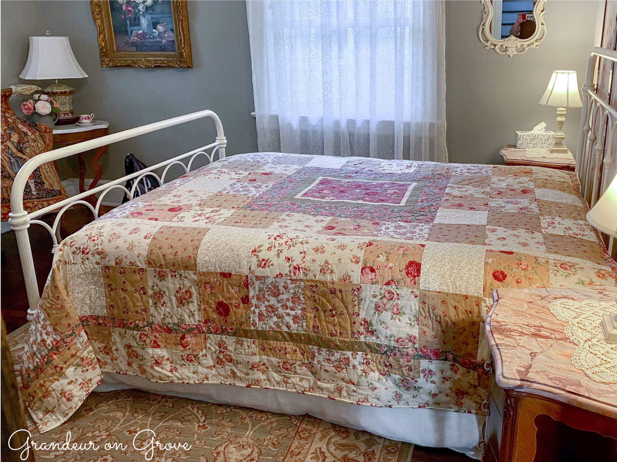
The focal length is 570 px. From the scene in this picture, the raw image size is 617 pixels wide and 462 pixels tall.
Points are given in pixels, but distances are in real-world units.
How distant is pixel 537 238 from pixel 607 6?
1516mm

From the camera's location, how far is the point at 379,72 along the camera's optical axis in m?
3.81

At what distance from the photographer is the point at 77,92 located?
4.65 m

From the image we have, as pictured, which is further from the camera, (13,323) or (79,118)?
(79,118)

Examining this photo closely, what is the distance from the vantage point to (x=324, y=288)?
1.72m

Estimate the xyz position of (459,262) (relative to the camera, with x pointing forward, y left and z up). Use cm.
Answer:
(166, -44, -9)

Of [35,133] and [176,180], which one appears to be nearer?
[176,180]

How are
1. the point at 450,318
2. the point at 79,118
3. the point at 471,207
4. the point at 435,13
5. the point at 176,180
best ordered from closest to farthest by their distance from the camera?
the point at 450,318 < the point at 471,207 < the point at 176,180 < the point at 435,13 < the point at 79,118

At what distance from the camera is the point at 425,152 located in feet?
12.5

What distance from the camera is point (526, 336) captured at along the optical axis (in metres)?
1.25

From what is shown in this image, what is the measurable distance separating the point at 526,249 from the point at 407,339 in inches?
17.8

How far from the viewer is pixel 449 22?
363 centimetres

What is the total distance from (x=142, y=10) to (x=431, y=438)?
12.3 ft

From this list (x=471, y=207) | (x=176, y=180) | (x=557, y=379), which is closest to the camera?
(x=557, y=379)

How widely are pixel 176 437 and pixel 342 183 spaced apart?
1.26 metres

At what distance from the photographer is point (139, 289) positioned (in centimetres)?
190

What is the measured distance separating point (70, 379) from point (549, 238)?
64.2 inches

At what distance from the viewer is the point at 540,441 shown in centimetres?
140

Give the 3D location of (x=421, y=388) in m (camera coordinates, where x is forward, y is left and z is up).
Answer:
(1.69, -0.34, -0.47)

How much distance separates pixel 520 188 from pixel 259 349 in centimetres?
128

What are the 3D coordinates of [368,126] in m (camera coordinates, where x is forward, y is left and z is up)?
(3.96, -0.42, 0.73)

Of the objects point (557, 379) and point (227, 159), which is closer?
point (557, 379)

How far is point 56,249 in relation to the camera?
2.02 m
